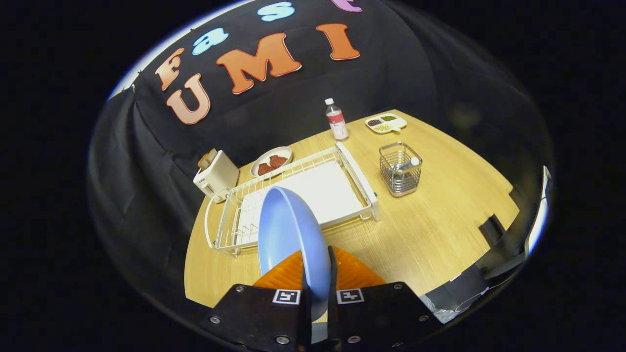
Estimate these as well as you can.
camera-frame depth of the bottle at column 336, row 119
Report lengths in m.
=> The distance between the lens and the bottle at column 336, row 119 is 0.534 metres.
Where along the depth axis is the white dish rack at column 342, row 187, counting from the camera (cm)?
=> From the lens, the white dish rack at column 342, row 187 is about 41.1 centimetres away.
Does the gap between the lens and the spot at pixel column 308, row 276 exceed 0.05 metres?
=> Yes
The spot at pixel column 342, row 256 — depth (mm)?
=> From the viewpoint of this photo, the spot at pixel column 342, row 256 is 115 millimetres away.
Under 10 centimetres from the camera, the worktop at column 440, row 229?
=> No
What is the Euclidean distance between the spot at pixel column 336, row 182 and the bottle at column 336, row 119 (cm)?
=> The actual distance between the spot at pixel column 336, row 182 and the bottle at column 336, row 119 is close to 27.8 centimetres.
